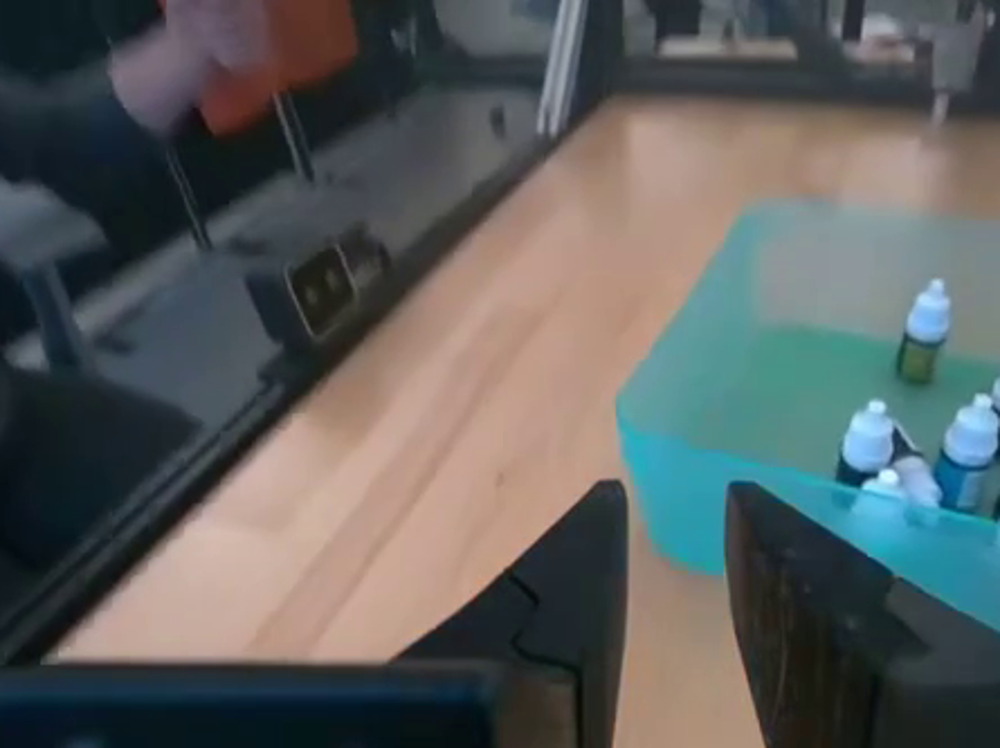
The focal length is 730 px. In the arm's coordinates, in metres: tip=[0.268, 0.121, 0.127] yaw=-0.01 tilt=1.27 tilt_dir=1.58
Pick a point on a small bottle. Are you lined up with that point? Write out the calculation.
Small bottle: pixel (926, 322)
Going straight down, the gripper lands: below the picture
Offset right in the picture ~ 0.119 m
Offset up in the picture ~ 0.193 m
Picture right, in the arm's axes = (cos(yaw), sin(yaw)) = (cos(-0.01), sin(-0.01)) = (1.000, -0.010)
Picture up, in the arm's axes = (-sin(yaw), cos(yaw)) = (0.010, 1.000)
Move = offset right * picture right + offset up * picture up = 0.119 * (1.000, -0.010) + 0.193 * (0.010, 1.000) = (0.121, 0.192) m
Target = tip + move = (0.268, 0.121) + (0.121, 0.192) = (0.389, 0.313) m
Distance to move = sqrt(0.121**2 + 0.192**2) = 0.227 m
Lined up (within 0.02 m)? 0.227 >= 0.02, so no
